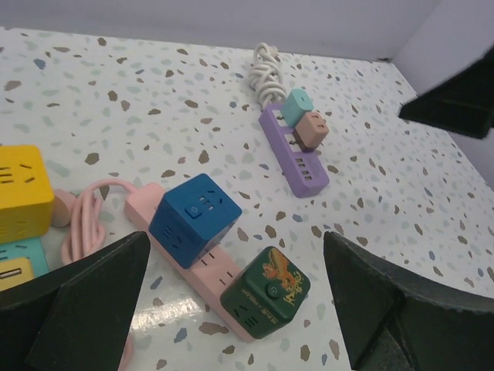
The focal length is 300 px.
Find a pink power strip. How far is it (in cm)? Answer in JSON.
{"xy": [204, 272], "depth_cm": 30.7}
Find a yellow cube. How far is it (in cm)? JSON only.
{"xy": [19, 193], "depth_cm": 22.8}
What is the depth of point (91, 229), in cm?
27.4
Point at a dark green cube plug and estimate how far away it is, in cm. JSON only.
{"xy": [265, 291], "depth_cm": 25.5}
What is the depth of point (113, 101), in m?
0.419
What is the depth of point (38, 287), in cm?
8.0
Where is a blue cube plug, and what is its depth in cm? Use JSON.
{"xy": [194, 219], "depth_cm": 26.7}
